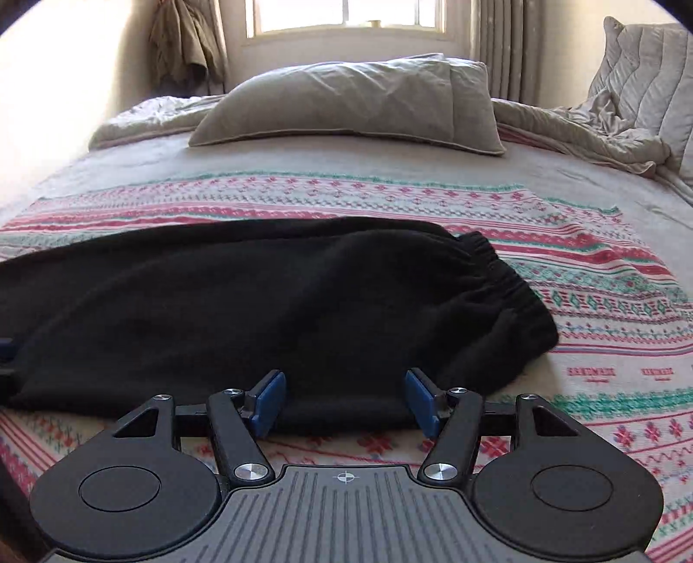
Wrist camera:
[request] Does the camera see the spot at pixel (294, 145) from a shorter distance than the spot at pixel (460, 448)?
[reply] No
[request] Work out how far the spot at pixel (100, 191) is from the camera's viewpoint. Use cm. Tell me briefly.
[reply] It's about 42.8 centimeters away.
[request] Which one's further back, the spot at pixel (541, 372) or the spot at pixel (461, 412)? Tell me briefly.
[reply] I think the spot at pixel (541, 372).
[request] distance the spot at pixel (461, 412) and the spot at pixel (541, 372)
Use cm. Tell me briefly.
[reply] My estimate is 11.2 centimeters.
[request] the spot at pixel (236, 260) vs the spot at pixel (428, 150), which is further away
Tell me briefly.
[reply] My answer is the spot at pixel (428, 150).
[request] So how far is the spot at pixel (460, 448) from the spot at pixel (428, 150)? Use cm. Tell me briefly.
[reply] I'd say 52.1 centimeters.
